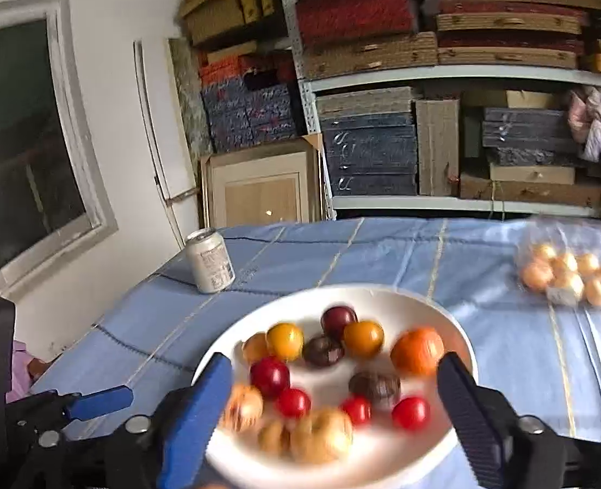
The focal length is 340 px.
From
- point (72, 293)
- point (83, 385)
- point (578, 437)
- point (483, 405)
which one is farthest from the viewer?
point (72, 293)

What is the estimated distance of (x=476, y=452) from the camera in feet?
0.224

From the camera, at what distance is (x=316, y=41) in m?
1.107

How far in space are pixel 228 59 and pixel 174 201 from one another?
771mm

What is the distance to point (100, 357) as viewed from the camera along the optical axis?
399 millimetres

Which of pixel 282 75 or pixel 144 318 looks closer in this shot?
pixel 144 318

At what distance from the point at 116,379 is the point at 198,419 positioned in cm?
36.5

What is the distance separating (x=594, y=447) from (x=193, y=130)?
5.950ft

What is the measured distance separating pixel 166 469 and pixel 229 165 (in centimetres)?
155.9

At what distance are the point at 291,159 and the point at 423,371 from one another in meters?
1.228

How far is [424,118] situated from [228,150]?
3.251ft

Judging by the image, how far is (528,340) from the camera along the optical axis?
277 mm

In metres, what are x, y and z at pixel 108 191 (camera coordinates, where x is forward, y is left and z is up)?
(1.280, 0.843, 0.242)

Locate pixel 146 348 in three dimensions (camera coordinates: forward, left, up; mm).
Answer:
(412, 217, -137)

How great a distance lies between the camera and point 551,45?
792 millimetres

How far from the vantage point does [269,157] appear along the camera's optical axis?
1.424 m

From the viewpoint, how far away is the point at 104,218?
4.407 ft

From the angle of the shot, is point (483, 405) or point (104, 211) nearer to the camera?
point (483, 405)

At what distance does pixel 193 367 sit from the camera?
36.1 centimetres

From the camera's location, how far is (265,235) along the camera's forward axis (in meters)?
0.675

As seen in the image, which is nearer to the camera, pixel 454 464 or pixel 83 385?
pixel 454 464

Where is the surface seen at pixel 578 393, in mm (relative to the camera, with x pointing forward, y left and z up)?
(198, -246, -129)

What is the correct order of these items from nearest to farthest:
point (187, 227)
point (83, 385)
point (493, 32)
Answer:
1. point (83, 385)
2. point (493, 32)
3. point (187, 227)
